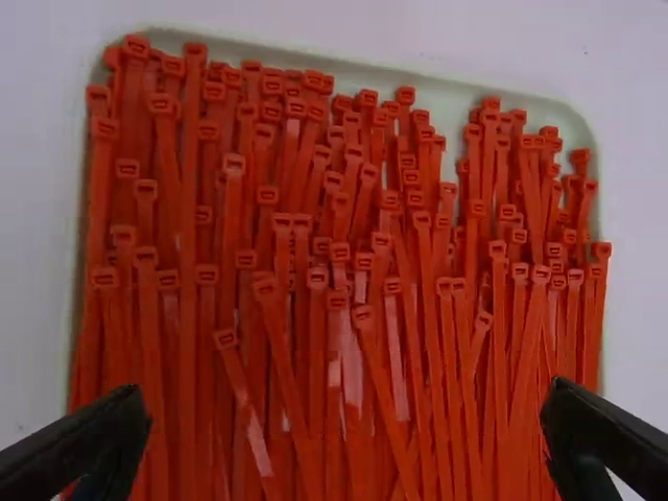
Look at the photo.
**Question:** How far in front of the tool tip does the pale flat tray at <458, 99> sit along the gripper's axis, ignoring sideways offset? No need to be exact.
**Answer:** 0.17 metres

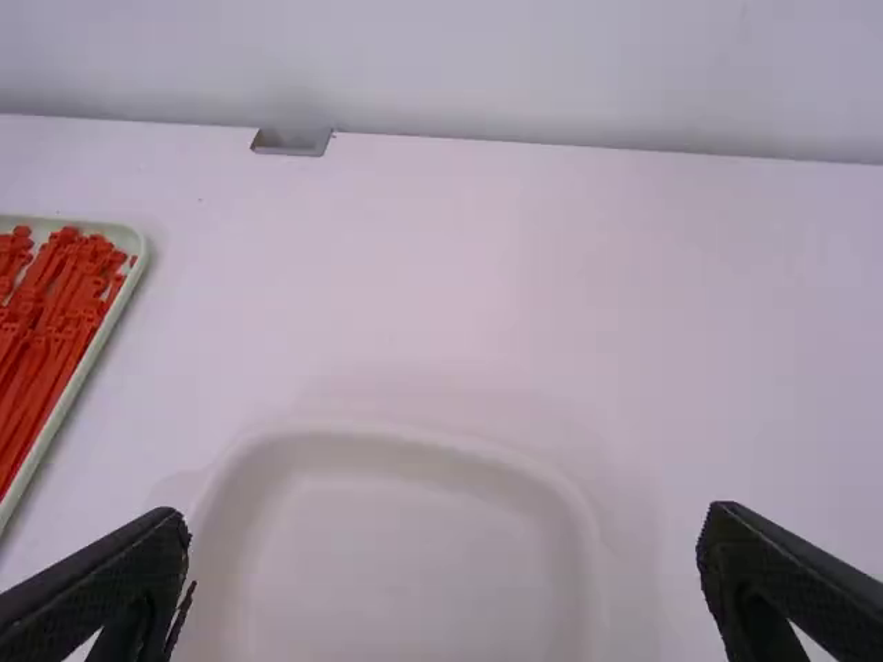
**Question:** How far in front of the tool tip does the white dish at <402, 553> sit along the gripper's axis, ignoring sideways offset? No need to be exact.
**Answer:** 0.13 metres

